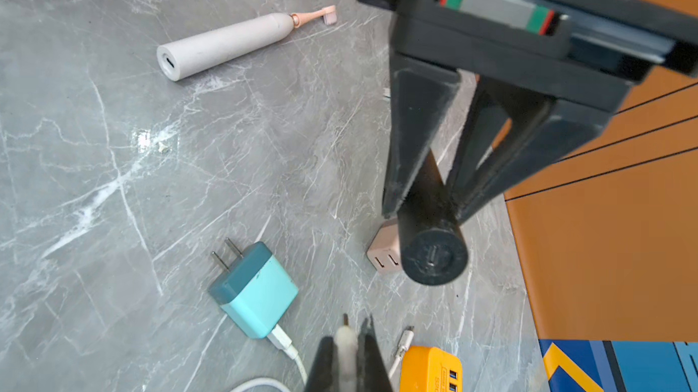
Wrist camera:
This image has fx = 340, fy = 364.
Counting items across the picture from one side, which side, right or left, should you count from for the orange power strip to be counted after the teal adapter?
left

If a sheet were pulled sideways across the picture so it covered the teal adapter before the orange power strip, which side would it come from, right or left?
left

